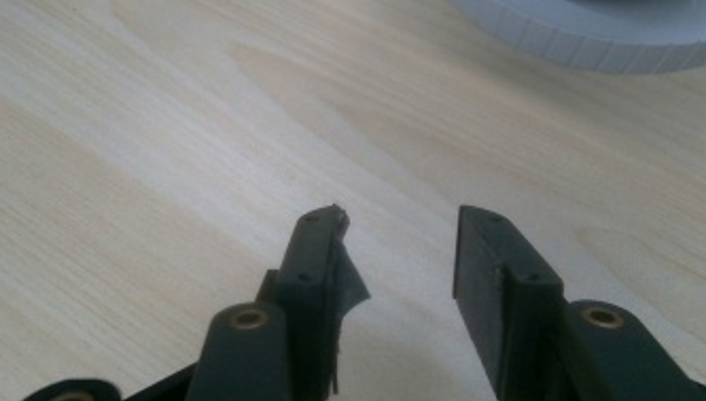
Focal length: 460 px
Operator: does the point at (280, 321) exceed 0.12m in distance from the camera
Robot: No
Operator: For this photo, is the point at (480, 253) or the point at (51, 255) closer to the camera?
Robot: The point at (480, 253)
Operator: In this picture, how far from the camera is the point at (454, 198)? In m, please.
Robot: Around 0.159m
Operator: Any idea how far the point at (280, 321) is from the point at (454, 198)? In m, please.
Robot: Around 0.103m
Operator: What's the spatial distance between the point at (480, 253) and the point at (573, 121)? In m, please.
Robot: Around 0.106m
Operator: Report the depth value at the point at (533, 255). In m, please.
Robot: Around 0.080m
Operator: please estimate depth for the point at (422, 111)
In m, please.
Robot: Around 0.172m
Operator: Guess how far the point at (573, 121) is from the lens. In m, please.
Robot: Around 0.169m
